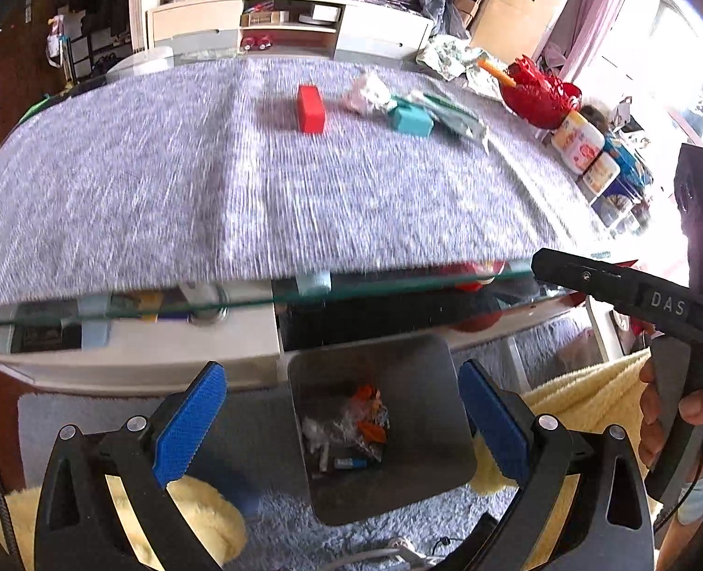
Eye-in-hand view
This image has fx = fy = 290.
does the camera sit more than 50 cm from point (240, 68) No
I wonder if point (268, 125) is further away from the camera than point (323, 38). No
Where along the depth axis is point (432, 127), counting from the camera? Around 26 cm
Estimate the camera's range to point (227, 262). Around 15 cm
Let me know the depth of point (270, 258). Around 16 cm
